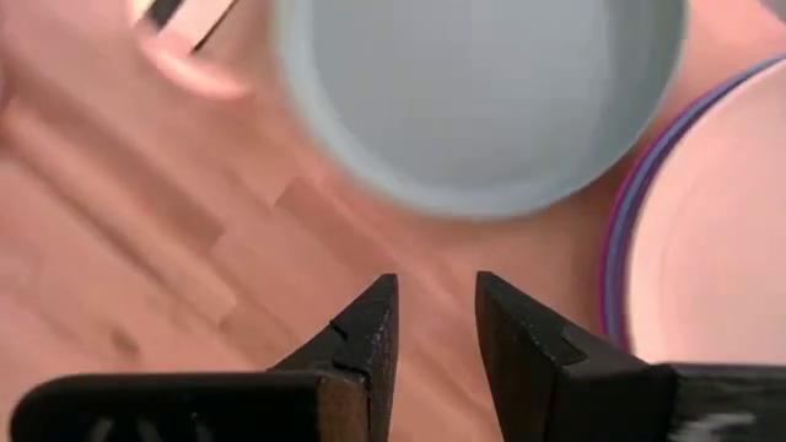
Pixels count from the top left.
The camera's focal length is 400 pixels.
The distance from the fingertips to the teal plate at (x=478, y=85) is 132 mm.
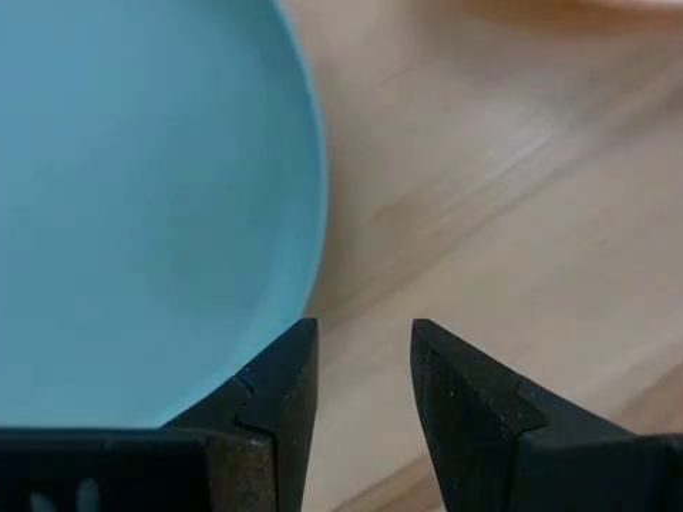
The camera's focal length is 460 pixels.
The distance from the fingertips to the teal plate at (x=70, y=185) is 100 mm.
